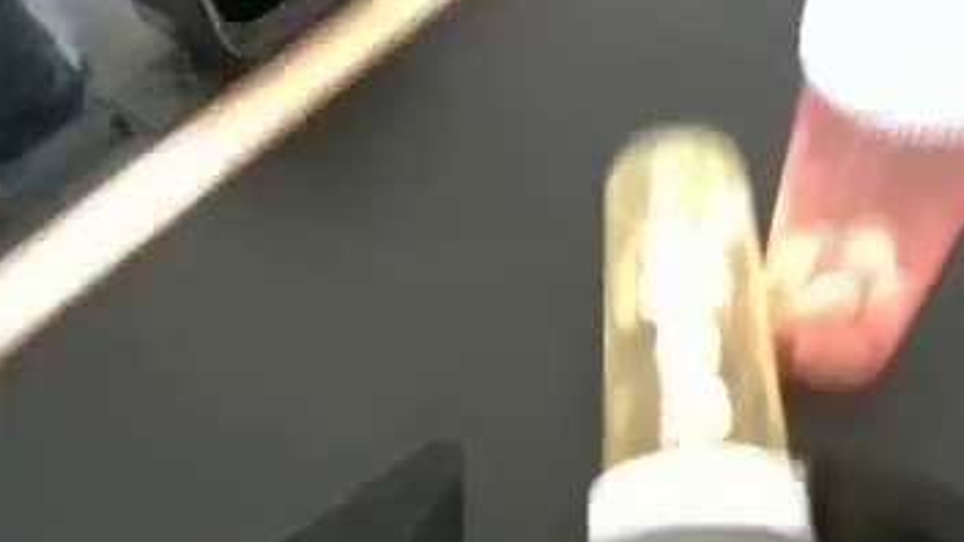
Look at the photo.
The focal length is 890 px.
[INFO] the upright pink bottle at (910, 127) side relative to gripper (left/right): Right
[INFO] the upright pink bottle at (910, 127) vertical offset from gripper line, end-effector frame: Up by 4.2 cm
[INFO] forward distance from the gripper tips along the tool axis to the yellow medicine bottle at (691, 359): 0.7 cm
